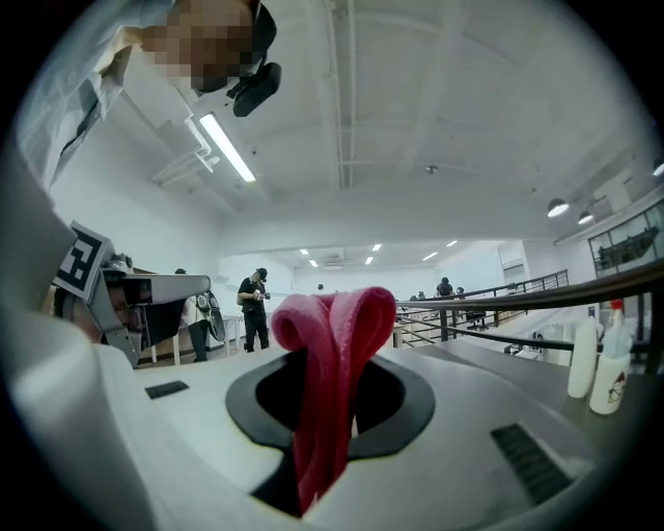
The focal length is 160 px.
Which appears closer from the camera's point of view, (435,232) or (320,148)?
(320,148)

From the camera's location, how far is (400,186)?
117.81 inches

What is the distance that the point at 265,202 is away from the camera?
321.0 centimetres

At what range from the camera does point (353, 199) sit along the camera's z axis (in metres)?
3.06

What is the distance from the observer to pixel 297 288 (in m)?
5.79

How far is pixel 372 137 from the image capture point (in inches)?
82.70

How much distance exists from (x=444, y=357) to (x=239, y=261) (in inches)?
171.00

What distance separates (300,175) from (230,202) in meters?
1.63

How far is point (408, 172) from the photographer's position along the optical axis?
2.73 m

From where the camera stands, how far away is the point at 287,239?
3.03m

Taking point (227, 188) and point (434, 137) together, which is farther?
point (227, 188)

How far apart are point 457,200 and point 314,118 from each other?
3266 millimetres

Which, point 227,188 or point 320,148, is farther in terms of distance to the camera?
point 227,188

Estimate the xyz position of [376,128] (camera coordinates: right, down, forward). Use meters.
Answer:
(0.653, -2.064, 1.929)

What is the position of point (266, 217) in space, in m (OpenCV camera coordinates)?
(-1.450, -0.965, 3.146)

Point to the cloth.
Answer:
[330,374]

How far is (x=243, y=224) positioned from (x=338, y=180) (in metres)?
2.26

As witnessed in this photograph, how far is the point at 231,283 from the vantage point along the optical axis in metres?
3.40
